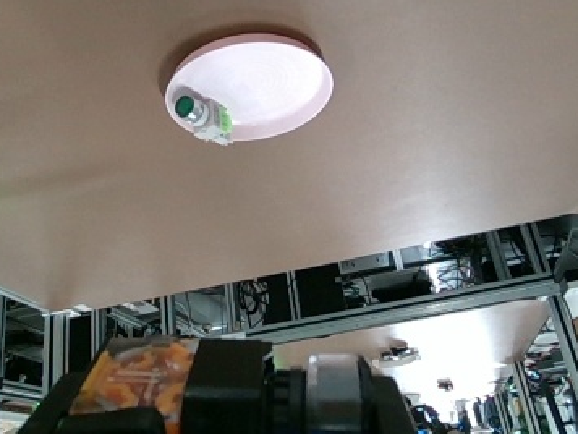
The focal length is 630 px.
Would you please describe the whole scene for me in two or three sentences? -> A beige tabletop fills most of the view, with a round pale pink dish on it and a small green-capped container lying at the dish's edge. At the bottom, dark gripper parts can be seen beside a clear package of orange pieces. Beyond the table are metal frames, cables and another work surface.
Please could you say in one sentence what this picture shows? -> It shows a robot or hand-held gripper's view of a table with a round pink dish and a small green-capped container, in a cluttered workspace with metal frames.
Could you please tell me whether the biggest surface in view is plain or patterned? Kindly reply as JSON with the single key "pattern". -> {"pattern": "plain"}
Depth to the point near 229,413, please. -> 0.133 m
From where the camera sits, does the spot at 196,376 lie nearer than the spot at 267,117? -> yes
